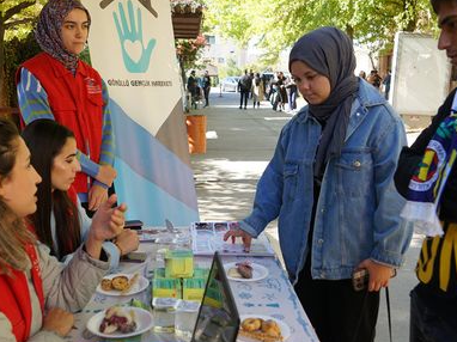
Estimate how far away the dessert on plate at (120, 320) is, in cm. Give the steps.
Edge pixels: (99, 326), (136, 326)
True span ≈ 12.2 cm
Span in pixels = 136 − 99 = 37 px
Focal length ≈ 490 px
Depth = focal length × true span / span in pixels = 490 × 12.2 / 37 = 161.6 cm
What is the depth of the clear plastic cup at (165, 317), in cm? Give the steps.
Edge pixels: (165, 297), (165, 333)
True span ≈ 12.6 cm
Span in pixels = 333 − 297 = 36 px
Depth = focal length × true span / span in pixels = 490 × 12.6 / 36 = 171.5 cm
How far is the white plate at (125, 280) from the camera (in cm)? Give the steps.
Edge pixels: (99, 284), (148, 284)
True span ≈ 19.3 cm
Span in pixels = 148 − 99 = 49 px
Depth = focal length × true span / span in pixels = 490 × 19.3 / 49 = 193.0 cm
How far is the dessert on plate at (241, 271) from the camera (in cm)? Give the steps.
Edge pixels: (231, 267), (252, 267)
True span ≈ 8.9 cm
Span in pixels = 252 − 231 = 21 px
Depth = focal length × true span / span in pixels = 490 × 8.9 / 21 = 207.7 cm
